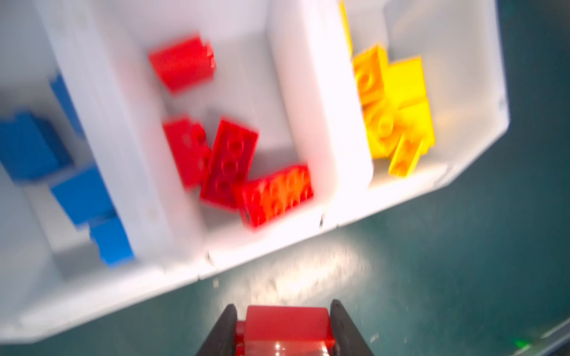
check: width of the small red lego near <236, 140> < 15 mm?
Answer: no
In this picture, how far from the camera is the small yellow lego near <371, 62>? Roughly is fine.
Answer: 153 mm
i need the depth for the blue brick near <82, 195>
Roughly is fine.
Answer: 139 mm
